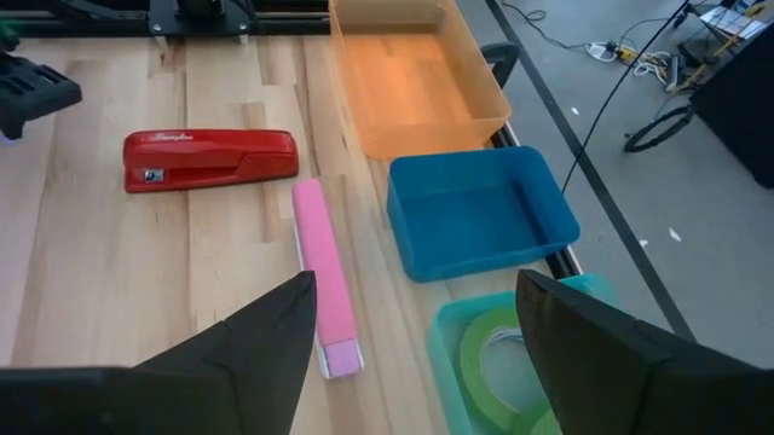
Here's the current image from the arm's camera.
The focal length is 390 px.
**Question:** With 11 centimetres more along my pointing direction, would I still be short of the pink stapler at (340, 355)? True or false?
**Answer:** True

**Question:** With 52 centimetres more along my pointing direction, would I still be short of the blue bin at (481, 218)? True or false?
**Answer:** False

**Question:** With 10 centimetres more along my pointing direction, would I still be short of the green tape roll at (496, 326)? True or false?
**Answer:** True

**Question:** Would lining up on the pink stapler at (340, 355) mean heading right? True or false?
**Answer:** False

**Question:** To aim at the green tape roll at (496, 326), where should the TCP go, across and up or down? In centimetres, please. Count right and down as positive.
**Answer:** [+10.0, +17.8]

**Question:** L/R offset to the blue bin at (481, 218) from the tips? In centimetres, please. Count right as positive.
**Answer:** +10.7

